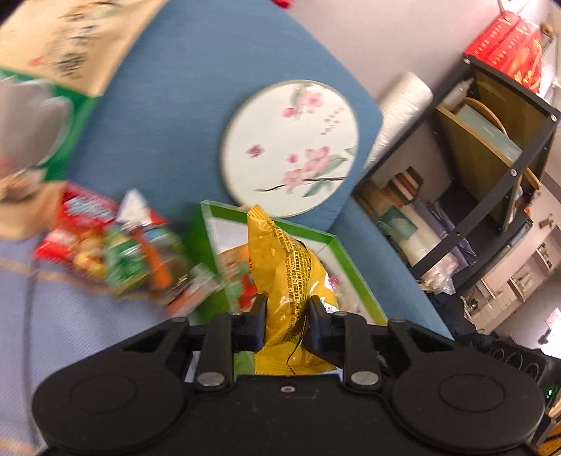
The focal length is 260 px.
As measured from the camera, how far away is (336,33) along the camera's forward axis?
1.100ft

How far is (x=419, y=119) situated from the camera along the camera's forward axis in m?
0.51

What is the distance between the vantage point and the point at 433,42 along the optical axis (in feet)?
1.31

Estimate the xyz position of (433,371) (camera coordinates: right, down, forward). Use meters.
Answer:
(0.039, 0.035, 0.056)

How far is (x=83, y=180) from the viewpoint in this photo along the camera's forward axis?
21.9 centimetres

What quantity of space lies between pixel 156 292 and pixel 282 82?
26.6 centimetres

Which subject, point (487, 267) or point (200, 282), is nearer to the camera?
point (200, 282)

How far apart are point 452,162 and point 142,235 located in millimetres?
948

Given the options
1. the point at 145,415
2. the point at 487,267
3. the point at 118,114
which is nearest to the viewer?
the point at 145,415

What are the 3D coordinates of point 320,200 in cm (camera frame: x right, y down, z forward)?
(5.2, -6.5, 40.8)

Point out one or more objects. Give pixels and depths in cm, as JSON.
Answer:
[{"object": "sofa", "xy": [196, 88], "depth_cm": 23.7}, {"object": "round floral cushion", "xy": [291, 147], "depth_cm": 32.4}]

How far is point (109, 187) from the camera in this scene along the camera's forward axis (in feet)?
0.80

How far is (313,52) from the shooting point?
0.29 metres

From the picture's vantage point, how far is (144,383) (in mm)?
52

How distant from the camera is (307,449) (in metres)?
0.04

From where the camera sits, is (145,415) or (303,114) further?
(303,114)

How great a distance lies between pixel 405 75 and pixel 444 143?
319mm

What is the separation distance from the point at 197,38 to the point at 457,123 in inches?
22.14
